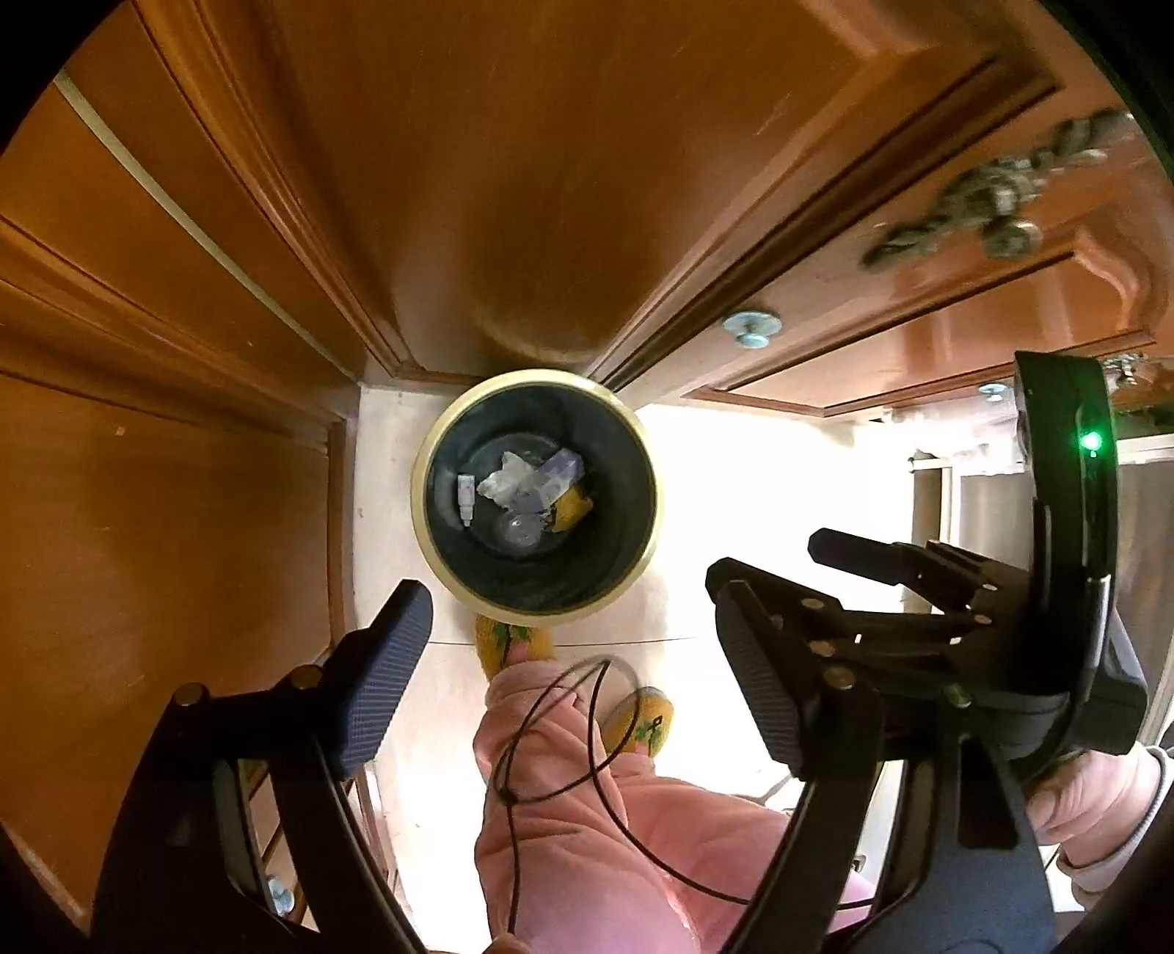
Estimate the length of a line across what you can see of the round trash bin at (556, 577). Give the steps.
True size ~ 24.6 cm
Edge pixels: (498, 377), (570, 620)
Size in pixels = sqrt((570 - 498)**2 + (620 - 377)**2) = 253 px
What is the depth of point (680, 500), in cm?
70.0
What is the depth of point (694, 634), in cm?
70.3
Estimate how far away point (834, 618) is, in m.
0.097
